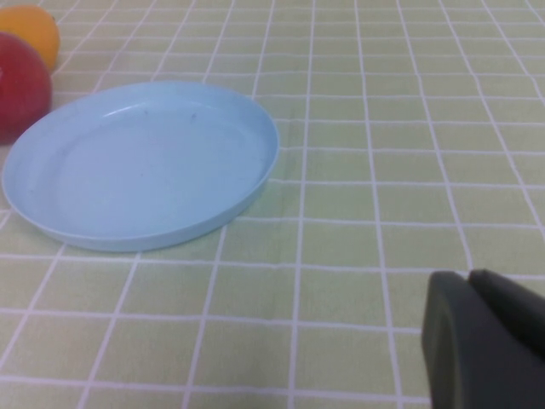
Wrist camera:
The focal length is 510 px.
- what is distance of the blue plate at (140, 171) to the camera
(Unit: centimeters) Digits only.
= 39.0
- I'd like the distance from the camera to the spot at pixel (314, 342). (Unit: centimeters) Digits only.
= 27.1
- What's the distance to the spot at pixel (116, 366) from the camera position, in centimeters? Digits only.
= 26.5
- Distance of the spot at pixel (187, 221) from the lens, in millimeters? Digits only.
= 344
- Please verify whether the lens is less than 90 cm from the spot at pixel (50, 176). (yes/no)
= yes
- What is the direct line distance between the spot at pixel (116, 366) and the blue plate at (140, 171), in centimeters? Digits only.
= 16.8
